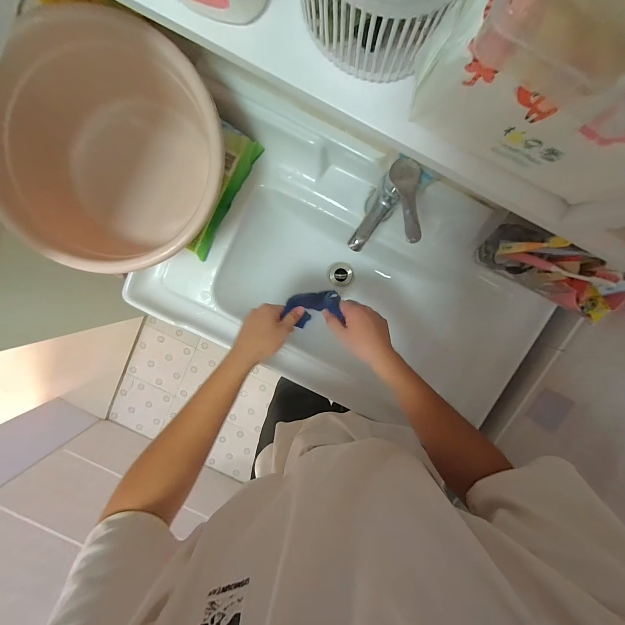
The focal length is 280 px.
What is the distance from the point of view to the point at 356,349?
18.29 inches

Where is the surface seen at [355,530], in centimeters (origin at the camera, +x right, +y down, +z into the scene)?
(4.1, 20.3, 26.3)

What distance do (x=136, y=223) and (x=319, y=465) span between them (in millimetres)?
551

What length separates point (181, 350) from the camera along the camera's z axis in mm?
1468

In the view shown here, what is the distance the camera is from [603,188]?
198 millimetres

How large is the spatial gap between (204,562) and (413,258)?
61.8cm

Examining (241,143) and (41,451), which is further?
(41,451)

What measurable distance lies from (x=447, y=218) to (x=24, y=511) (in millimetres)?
1747

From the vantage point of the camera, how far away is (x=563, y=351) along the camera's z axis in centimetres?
52.8

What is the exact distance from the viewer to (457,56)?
152mm

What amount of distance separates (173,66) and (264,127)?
17.5 centimetres

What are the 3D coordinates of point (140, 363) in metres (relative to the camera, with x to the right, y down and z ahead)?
(-0.898, 0.267, 1.466)

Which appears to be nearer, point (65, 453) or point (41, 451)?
point (65, 453)

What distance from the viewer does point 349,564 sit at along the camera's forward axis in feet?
0.752

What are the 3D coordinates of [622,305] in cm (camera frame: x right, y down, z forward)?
(48.4, -1.1, 44.1)

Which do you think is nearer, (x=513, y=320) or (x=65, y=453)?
(x=513, y=320)

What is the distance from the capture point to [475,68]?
15.3 centimetres

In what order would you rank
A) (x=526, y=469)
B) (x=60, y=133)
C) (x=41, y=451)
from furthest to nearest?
(x=41, y=451) > (x=60, y=133) > (x=526, y=469)

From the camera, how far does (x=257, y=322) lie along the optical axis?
447mm

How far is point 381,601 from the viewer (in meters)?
0.200

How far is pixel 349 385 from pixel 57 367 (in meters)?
1.806

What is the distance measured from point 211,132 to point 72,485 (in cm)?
160.1

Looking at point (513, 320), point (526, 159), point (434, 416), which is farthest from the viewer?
point (513, 320)
